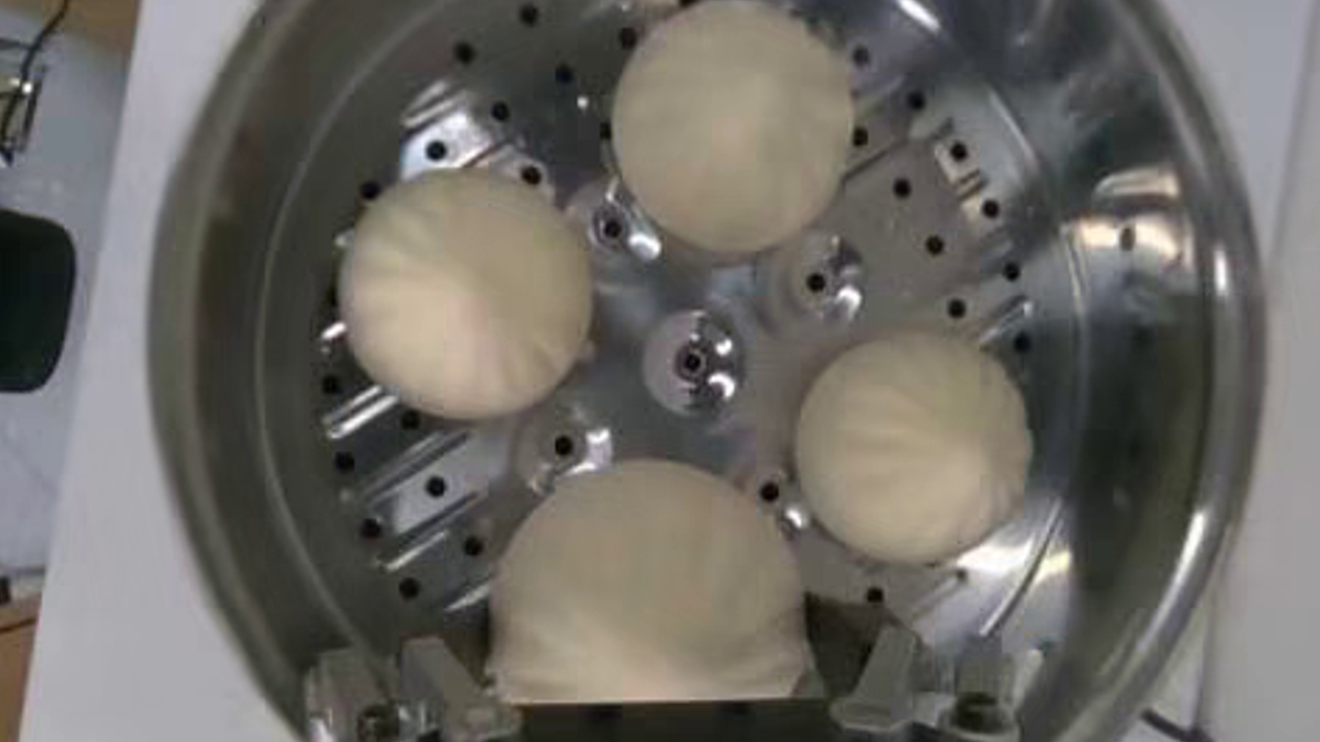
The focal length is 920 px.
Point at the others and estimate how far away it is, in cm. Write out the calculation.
Location: (464, 294)
Opposite edges: (339, 294), (590, 294)
Size in the image = 590 - 339 = 251 px
Real size ≈ 7.3 cm
Distance = focal length * real size / size in the image = 920 * 7.3 / 251 = 26.8 cm
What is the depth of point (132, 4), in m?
1.130
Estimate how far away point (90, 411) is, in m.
0.434
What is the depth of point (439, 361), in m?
0.263
